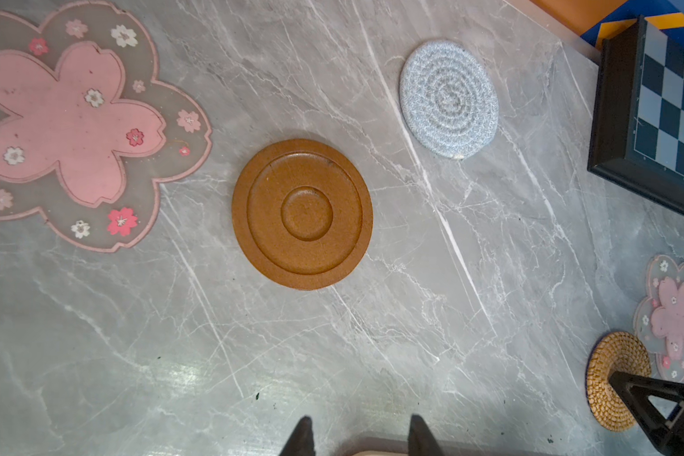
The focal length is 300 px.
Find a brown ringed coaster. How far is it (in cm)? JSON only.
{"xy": [302, 203], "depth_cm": 23.8}
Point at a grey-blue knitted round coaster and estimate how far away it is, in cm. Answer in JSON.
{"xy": [448, 95], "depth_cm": 28.3}
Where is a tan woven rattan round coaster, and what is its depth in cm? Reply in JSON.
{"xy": [620, 354], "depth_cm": 35.6}
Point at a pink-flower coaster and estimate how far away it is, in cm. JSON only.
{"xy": [67, 129], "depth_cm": 19.4}
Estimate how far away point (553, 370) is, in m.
0.323
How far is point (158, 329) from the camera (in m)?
0.209
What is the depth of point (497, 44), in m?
0.313
